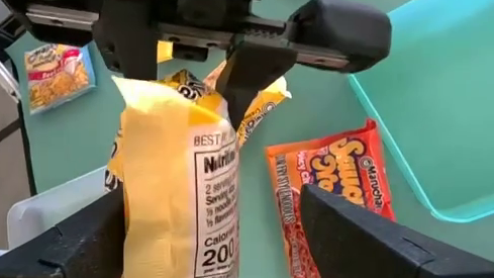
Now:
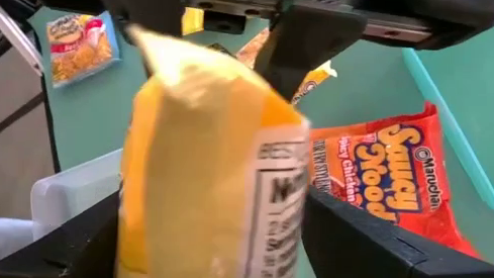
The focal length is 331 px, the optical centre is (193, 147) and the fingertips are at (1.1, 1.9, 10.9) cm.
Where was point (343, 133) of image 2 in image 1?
[301, 148]
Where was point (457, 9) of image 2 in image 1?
[357, 41]
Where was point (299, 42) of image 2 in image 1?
[248, 69]
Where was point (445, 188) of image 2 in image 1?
[385, 191]
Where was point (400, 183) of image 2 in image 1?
[349, 189]
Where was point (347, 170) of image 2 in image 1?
[305, 180]
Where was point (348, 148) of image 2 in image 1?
[305, 160]
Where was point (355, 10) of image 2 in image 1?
[290, 44]
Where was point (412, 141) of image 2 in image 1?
[357, 151]
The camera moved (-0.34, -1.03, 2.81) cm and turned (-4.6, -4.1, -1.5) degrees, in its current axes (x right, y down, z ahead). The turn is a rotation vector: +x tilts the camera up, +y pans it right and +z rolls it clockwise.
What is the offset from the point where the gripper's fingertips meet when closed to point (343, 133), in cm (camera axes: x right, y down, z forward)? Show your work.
Match in image 1: (301, 148)
Lens distortion: small, but the point shifts too little to triangulate reliably
Depth by eye ~ 30.7 cm
Right of the camera = (x - centre x) * depth / focal length = (343 - 193) * 30.7 / 331 = 13.9 cm
Down from the camera = (y - centre y) * depth / focal length = (133 - 147) * 30.7 / 331 = -1.3 cm
From the fingertips = (right, down, depth) - fingertips = (13.9, -1.3, 30.7) - (1.1, 1.9, 10.9) = (12.8, -3.2, 19.8) cm
If I closed now, would that point be between the fingertips? no
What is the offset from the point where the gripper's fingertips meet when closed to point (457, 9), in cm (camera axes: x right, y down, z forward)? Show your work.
Match in image 1: (357, 41)
Lens distortion: small
Without the rotation = (357, 41) rotated by (4.6, 4.1, 1.5) degrees = (397, 11)
Parallax in x = 397 - 457 = -60 px
Pixels from centre = 397 - 193 = 204 px
Depth = (focal length * move right - pixels from centre * move ahead) / parallax = (331 * (-0.34) - 204 * 2.81) / (-60) = (-112.54 - 573.24) / (-60) = -685.78 / (-60) = 11.4 cm
Right of the camera = (x - centre x) * depth / focal length = (457 - 193) * 11.4 / 331 = 9.1 cm
Down from the camera = (y - centre y) * depth / focal length = (9 - 147) * 11.4 / 331 = -4.8 cm
From the fingertips = (right, down, depth) - fingertips = (9.1, -4.8, 11.4) - (1.1, 1.9, 10.9) = (8.0, -6.7, 0.5) cm
If I closed now, would that point be between the fingertips? no
